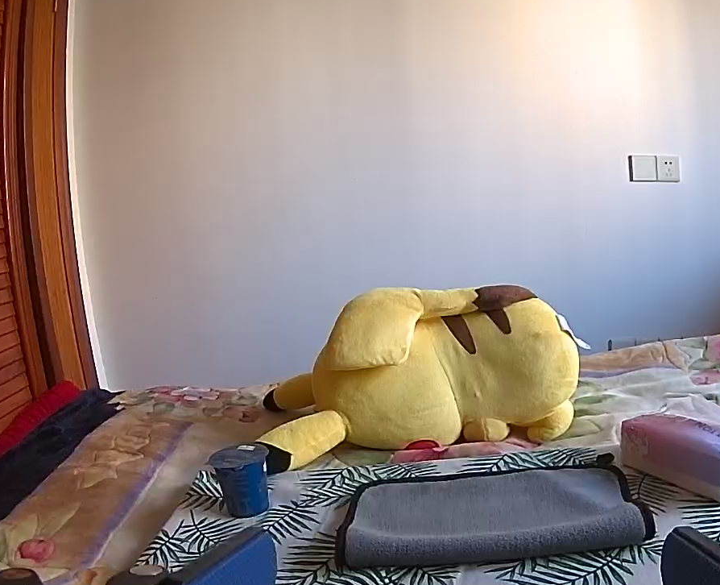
The actual distance between the spot at pixel column 105, row 190 and the spot at pixel column 550, row 292 is close to 152 centimeters.
The actual distance between the spot at pixel column 602, row 158 and the spot at pixel column 211, row 175 is close to 122 centimeters.
The actual distance between the spot at pixel column 197, row 106 and the spot at pixel column 568, row 241 is close to 125 centimeters.
The distance between the lens and the spot at pixel column 105, row 190 is 192 centimeters.
Looking through the camera, the spot at pixel column 602, row 158 is about 171 centimeters away.
